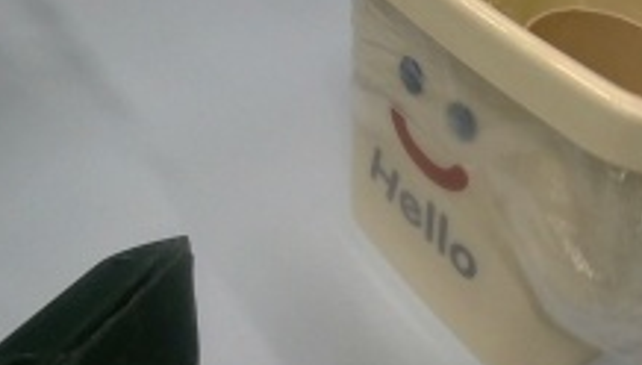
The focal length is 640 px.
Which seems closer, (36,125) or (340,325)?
(340,325)

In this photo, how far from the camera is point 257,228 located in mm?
317

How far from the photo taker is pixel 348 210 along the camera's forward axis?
1.074ft

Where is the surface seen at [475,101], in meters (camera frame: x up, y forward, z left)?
(0.025, 0.200, -0.049)

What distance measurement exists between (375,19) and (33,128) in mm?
218

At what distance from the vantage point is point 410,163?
24.8cm

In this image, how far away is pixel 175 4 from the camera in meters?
0.46

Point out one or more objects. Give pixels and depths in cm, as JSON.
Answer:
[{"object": "bin", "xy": [599, 139], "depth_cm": 16.0}]

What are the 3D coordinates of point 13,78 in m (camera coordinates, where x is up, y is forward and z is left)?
(0.059, 0.398, 0.175)

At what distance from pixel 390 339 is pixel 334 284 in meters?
0.04

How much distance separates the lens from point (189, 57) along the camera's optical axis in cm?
41.9

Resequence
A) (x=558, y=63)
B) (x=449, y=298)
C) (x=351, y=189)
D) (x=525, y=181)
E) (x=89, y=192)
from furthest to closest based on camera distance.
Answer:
(x=89, y=192) → (x=351, y=189) → (x=449, y=298) → (x=525, y=181) → (x=558, y=63)

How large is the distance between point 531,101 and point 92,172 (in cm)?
24.3

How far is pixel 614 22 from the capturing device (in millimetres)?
295

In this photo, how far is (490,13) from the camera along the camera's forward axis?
0.596 ft

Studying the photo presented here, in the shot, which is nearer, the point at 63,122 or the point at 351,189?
the point at 351,189

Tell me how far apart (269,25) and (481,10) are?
282 millimetres

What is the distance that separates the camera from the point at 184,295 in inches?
3.53
